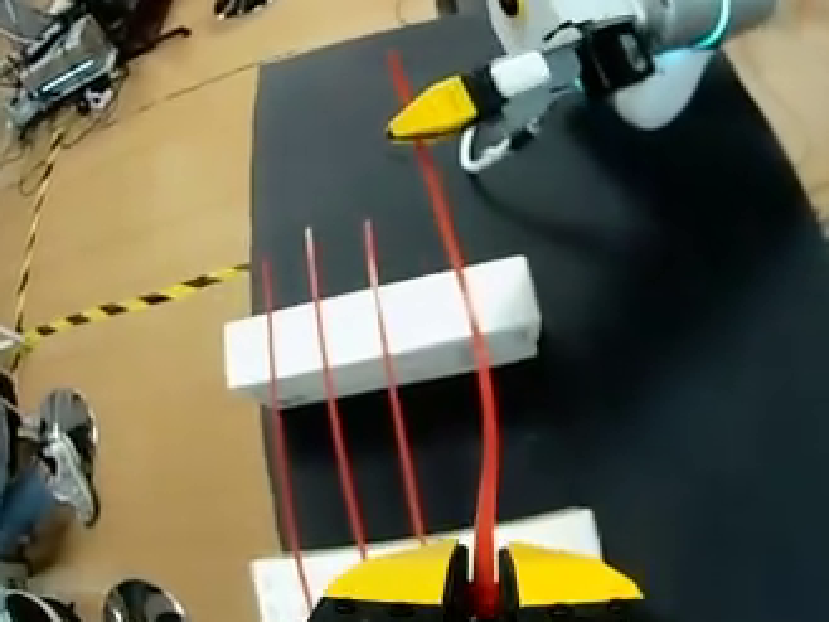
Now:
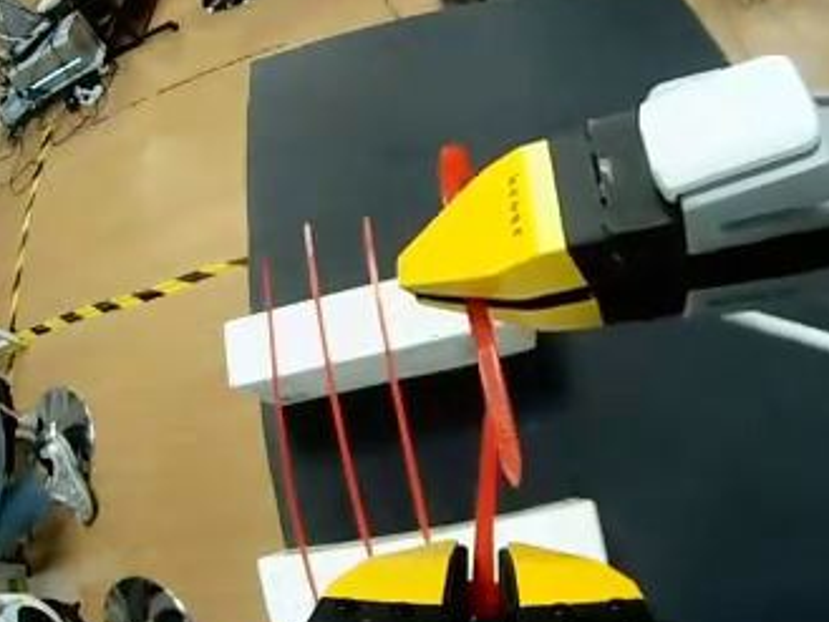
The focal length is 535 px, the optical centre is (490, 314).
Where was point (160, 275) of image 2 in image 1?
[166, 279]
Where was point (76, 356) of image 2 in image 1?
[81, 358]
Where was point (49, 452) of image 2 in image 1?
[52, 450]
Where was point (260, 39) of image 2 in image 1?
[270, 45]
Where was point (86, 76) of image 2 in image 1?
[97, 80]
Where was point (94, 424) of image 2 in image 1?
[97, 427]
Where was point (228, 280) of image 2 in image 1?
[232, 286]
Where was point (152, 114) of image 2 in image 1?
[161, 119]
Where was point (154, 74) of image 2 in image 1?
[165, 79]
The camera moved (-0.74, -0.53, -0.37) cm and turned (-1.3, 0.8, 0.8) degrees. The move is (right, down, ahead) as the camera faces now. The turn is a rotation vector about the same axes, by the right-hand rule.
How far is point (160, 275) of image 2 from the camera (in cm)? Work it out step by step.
Same point in image 1: (166, 279)
Lens distortion: too large to triangulate
Estimated depth ≈ 145.4 cm
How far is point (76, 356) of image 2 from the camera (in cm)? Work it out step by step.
Same point in image 1: (81, 358)
Lens distortion: too large to triangulate
Estimated depth ≈ 138.5 cm
